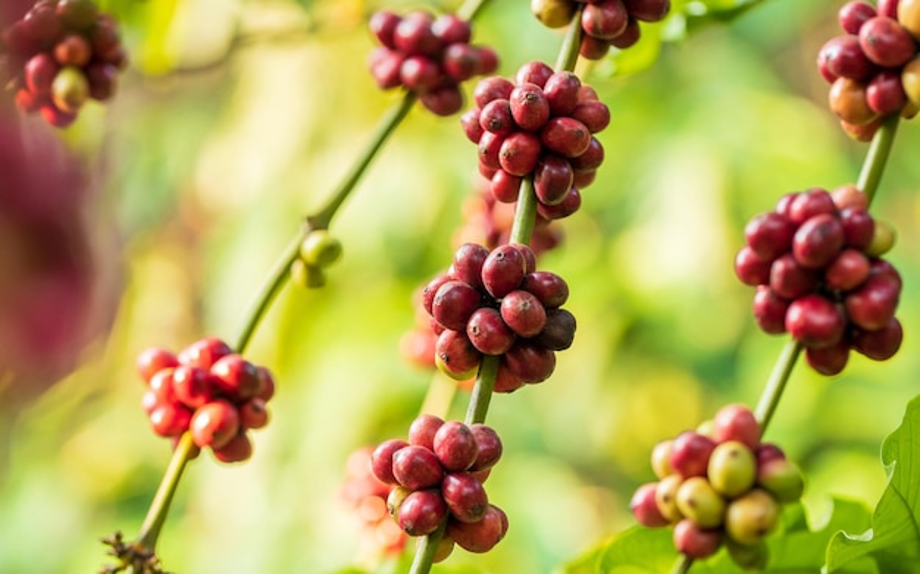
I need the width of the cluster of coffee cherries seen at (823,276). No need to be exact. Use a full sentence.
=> From the image, the width of the cluster of coffee cherries seen at (823,276) is estimated at 4 cm.
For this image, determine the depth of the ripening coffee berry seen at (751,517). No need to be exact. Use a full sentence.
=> Along the camera's viewing axis, the ripening coffee berry seen at (751,517) is 47 cm out.
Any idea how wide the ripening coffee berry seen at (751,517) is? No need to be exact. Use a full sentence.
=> The ripening coffee berry seen at (751,517) is roughly 1 cm across.
